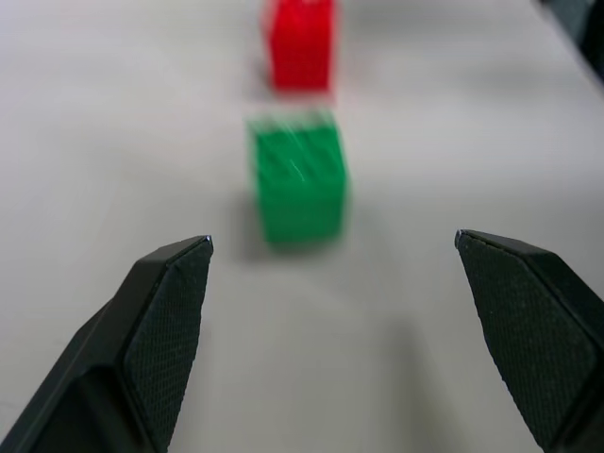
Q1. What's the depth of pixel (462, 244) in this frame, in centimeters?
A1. approx. 10.0 cm

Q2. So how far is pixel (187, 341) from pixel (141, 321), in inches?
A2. approx. 0.8 in

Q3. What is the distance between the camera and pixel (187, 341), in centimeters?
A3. approx. 7.9 cm

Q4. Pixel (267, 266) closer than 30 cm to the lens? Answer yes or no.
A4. yes

